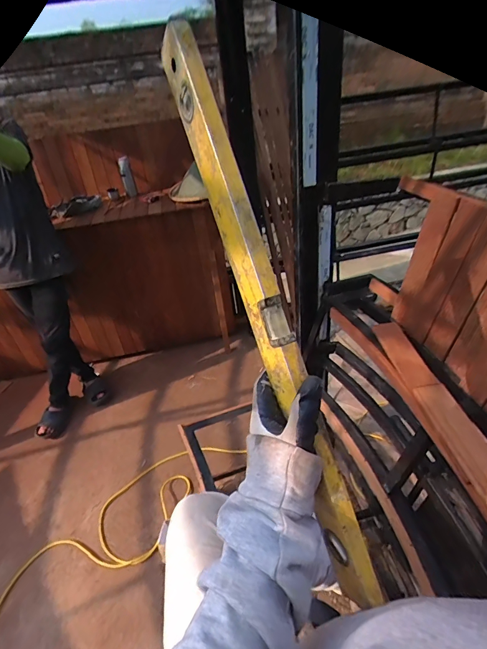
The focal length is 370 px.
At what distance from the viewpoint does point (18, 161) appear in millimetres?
1317

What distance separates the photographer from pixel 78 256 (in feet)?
5.994

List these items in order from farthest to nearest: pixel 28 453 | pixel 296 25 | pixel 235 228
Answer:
pixel 28 453 > pixel 296 25 > pixel 235 228

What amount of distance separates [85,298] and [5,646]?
140.8 cm

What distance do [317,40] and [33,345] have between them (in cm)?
197.7

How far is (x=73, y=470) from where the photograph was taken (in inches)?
63.98

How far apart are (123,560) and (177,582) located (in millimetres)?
966

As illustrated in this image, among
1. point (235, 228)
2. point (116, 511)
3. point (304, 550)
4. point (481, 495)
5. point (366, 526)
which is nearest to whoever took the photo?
point (304, 550)

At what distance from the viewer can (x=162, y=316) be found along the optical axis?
202.0cm

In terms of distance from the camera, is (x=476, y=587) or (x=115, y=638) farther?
(x=115, y=638)

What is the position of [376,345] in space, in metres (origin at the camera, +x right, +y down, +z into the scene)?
(0.332, 0.052, 0.912)

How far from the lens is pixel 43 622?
3.922ft

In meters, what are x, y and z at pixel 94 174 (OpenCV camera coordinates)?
(-0.825, -0.829, 2.022)

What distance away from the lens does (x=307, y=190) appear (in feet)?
3.007

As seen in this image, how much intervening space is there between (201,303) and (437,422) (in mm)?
1433

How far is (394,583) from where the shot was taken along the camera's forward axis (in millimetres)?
973

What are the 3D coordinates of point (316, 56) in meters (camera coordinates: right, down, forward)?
(0.148, -0.547, 0.746)

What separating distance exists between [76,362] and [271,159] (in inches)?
63.08

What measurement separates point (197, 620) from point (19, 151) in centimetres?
153.4

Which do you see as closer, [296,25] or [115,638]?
[296,25]

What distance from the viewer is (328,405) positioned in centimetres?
107.7

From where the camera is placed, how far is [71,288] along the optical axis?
1917 millimetres

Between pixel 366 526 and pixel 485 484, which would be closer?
pixel 485 484
